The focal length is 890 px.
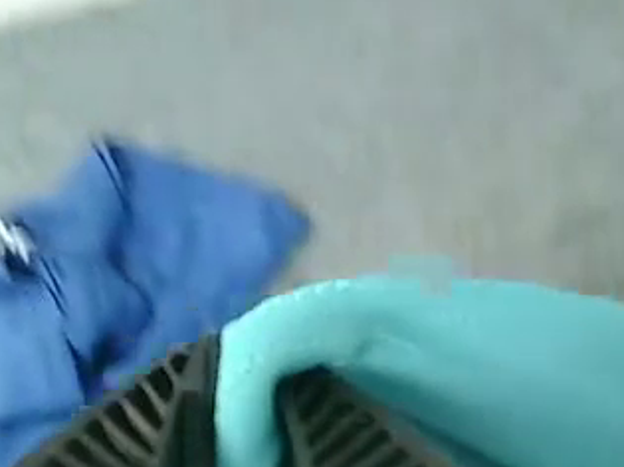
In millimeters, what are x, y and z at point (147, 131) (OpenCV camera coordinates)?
(-90, -56, 483)

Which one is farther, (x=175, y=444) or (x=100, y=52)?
(x=100, y=52)

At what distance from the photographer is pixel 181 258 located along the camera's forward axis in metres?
0.426

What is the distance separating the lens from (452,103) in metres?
0.441

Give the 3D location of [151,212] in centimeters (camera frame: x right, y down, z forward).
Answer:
(-8.0, -1.0, 44.5)

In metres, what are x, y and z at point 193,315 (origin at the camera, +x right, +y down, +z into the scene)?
(-0.054, 0.037, 0.403)

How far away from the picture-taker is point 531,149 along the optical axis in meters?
0.419

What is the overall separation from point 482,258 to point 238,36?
195mm

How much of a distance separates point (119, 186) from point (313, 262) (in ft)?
0.353

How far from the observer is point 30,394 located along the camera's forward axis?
37.6 cm

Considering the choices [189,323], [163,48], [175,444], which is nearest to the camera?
[175,444]

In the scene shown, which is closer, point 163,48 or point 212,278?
point 212,278

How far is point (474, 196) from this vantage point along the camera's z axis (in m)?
0.415

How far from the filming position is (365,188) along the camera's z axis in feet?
1.414

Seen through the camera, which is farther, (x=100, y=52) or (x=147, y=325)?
(x=100, y=52)

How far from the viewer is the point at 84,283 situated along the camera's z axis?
1.332ft

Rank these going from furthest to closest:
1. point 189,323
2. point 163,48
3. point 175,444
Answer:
point 163,48 > point 189,323 > point 175,444

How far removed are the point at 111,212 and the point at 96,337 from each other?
7.2 centimetres

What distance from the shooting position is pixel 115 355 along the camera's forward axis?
0.402m

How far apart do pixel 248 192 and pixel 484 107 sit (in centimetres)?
12.2

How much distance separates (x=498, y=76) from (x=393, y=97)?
0.172 feet

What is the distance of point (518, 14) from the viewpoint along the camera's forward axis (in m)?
0.456

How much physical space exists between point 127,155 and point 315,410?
36.6cm
